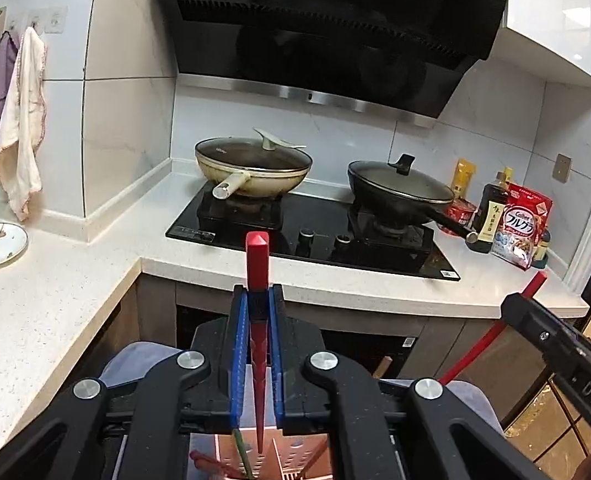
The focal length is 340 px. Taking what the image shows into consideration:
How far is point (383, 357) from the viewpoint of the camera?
0.83m

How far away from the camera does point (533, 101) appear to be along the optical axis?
1.07 m

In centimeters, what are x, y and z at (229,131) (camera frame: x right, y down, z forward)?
(-23.0, -38.3, 114.0)

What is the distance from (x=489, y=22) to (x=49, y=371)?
45.83 inches

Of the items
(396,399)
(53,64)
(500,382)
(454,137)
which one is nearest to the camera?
(396,399)

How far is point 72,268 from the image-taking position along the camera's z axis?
1.876ft

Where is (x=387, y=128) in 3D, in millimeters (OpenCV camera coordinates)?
(336, -389, 1138)

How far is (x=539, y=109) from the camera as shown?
3.570ft

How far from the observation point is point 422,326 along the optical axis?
0.79 meters

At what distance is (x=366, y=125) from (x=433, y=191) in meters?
0.41

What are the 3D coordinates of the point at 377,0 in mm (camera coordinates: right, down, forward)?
(216, -565, 651)

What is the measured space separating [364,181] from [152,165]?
2.192 feet

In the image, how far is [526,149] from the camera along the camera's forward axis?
1165 millimetres

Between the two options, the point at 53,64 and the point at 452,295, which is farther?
the point at 452,295

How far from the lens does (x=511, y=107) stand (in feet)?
3.58

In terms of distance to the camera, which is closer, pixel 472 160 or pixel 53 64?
pixel 53 64

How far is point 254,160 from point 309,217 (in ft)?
0.91

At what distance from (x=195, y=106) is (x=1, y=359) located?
101.2 centimetres

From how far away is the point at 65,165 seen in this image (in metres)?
0.59

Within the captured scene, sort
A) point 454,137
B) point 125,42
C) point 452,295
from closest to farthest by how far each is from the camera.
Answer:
point 125,42
point 452,295
point 454,137

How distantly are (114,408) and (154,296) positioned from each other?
73.4 centimetres

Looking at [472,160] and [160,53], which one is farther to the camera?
[472,160]

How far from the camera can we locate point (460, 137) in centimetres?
115.1
